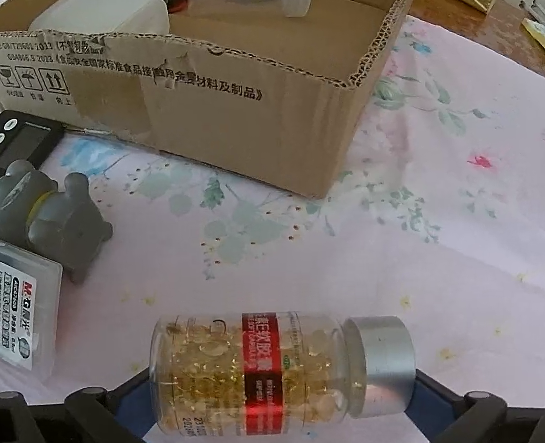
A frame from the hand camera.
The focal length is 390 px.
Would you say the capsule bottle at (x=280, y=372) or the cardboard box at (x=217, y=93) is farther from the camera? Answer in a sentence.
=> My answer is the cardboard box.
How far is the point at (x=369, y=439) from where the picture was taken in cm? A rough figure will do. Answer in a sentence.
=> I'd say 14 centimetres.
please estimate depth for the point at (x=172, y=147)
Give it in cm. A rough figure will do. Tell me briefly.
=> 20 centimetres.
